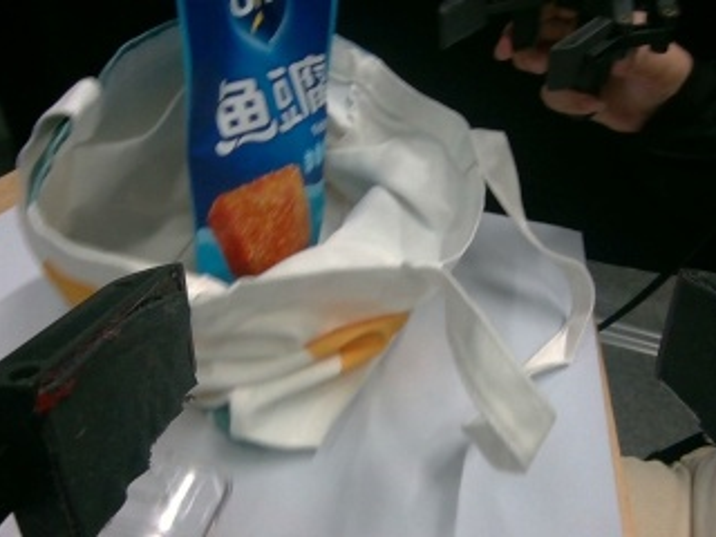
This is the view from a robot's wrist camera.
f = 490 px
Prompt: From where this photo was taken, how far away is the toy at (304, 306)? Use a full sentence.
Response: I don't see any toy in this image.

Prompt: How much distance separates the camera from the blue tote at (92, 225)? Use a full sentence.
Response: This photo doesn't show any blue tote.

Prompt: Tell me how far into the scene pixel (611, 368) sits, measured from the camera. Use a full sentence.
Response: The camera sees pixel (611, 368) at a depth of 1182 mm.

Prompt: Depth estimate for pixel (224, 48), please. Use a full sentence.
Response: Pixel (224, 48) is at a depth of 253 mm.

